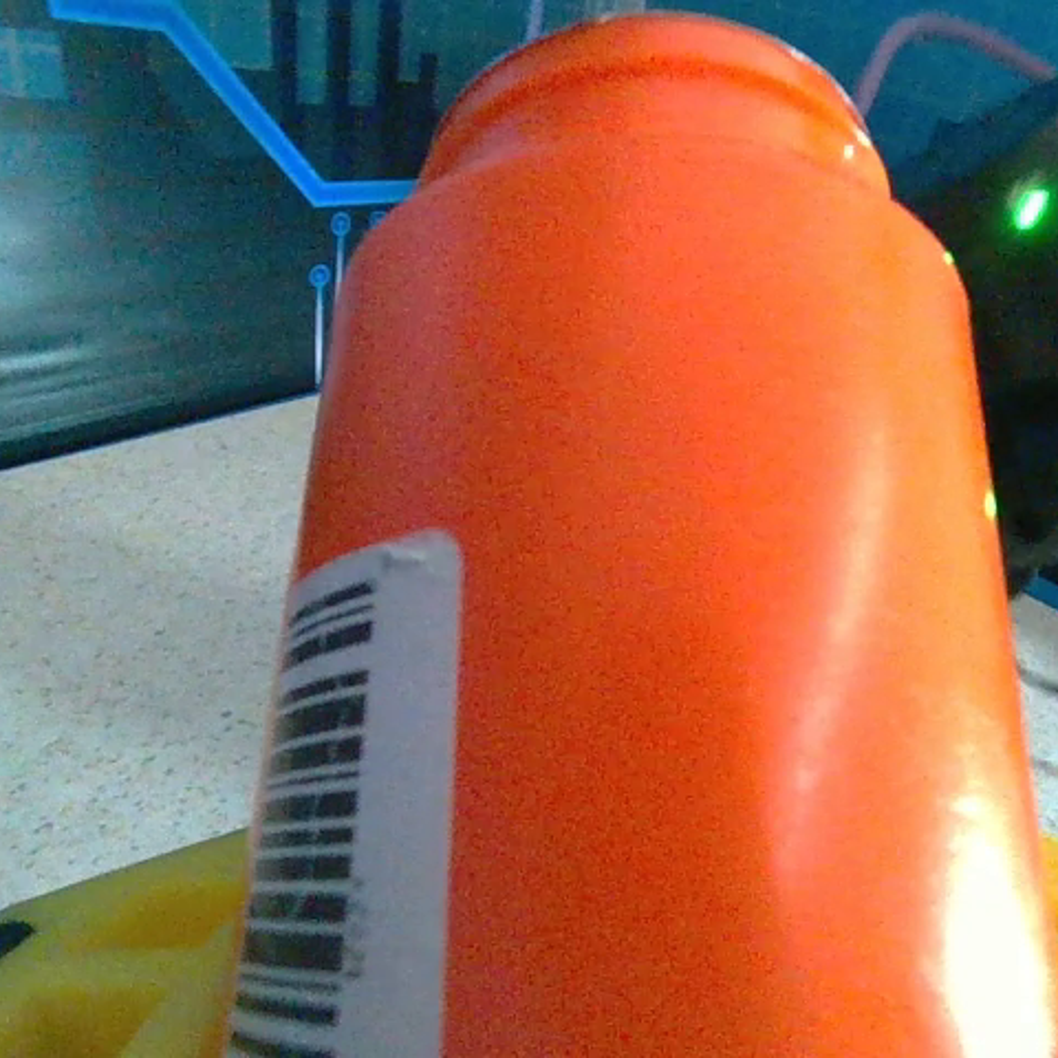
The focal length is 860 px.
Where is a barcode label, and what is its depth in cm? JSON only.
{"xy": [340, 968], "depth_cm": 4.6}
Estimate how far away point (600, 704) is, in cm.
4.6
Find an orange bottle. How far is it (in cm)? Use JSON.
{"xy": [649, 770], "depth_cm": 4.5}
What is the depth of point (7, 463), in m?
0.537
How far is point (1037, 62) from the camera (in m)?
0.597
